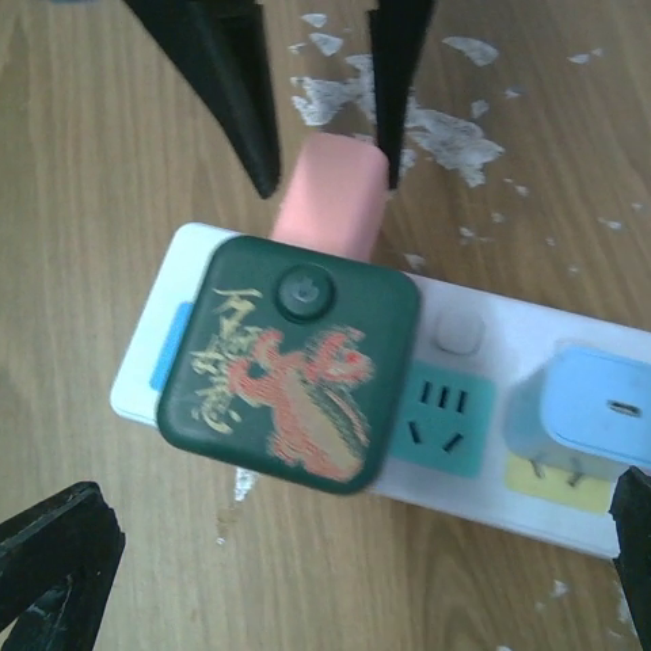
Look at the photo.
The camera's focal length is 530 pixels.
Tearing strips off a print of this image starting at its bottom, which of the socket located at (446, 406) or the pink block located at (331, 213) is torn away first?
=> the socket
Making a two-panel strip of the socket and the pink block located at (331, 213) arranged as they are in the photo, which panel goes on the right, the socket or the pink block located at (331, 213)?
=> the socket
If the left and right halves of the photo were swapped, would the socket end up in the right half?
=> no
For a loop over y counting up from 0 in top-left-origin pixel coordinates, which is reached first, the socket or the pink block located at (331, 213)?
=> the pink block
